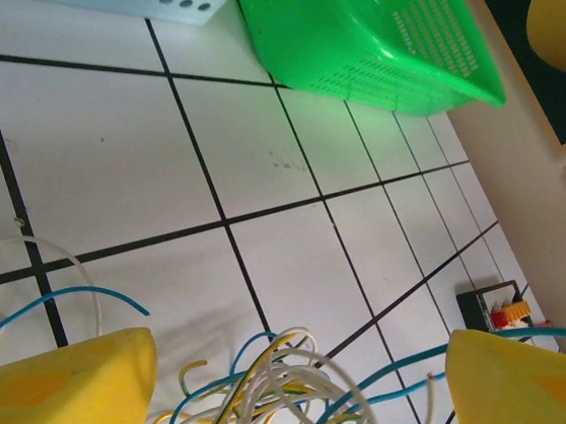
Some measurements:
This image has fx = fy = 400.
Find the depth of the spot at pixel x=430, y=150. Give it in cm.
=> around 50.9 centimeters
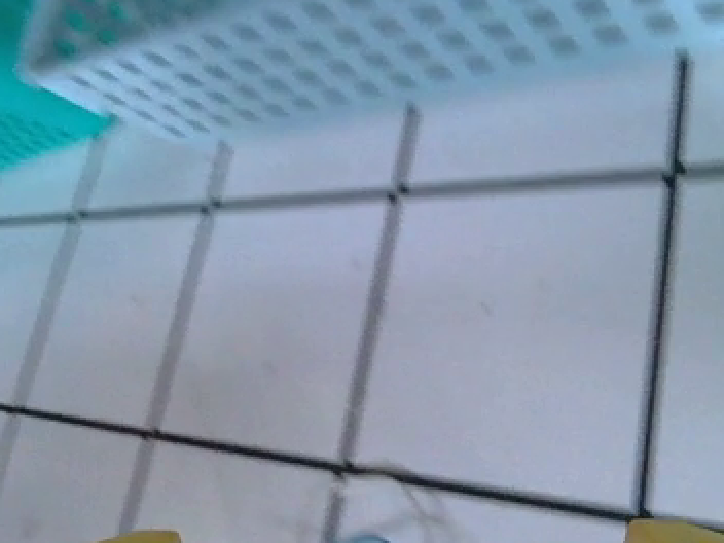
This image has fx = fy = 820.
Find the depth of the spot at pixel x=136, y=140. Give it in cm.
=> around 40.9 centimeters
